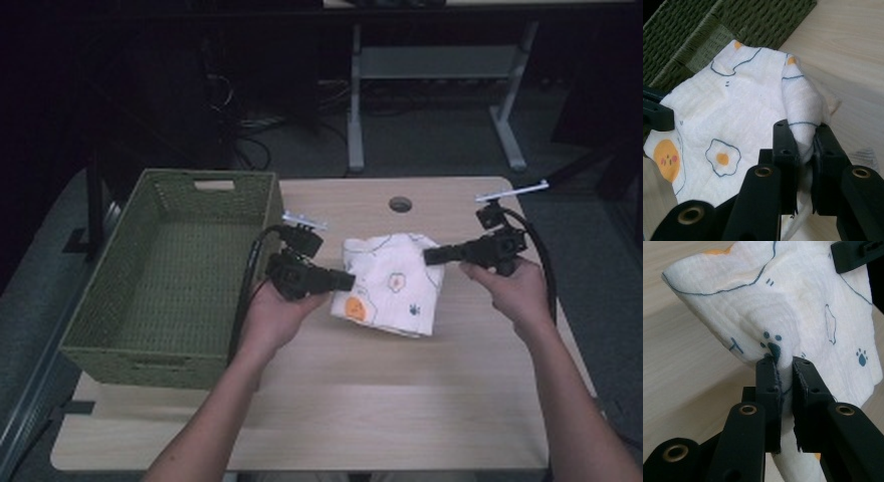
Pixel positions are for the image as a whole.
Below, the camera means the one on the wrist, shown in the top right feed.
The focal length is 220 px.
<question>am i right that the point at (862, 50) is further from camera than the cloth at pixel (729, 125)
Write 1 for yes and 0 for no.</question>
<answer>1</answer>
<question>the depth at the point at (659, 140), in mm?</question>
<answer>Roughly 202 mm</answer>
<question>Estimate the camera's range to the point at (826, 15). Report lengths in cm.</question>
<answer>Roughly 34.7 cm</answer>
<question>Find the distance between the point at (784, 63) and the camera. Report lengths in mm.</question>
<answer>Roughly 140 mm</answer>
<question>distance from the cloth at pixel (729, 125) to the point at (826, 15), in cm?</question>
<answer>Roughly 29.1 cm</answer>
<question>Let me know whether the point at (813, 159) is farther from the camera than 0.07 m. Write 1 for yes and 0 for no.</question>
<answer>1</answer>
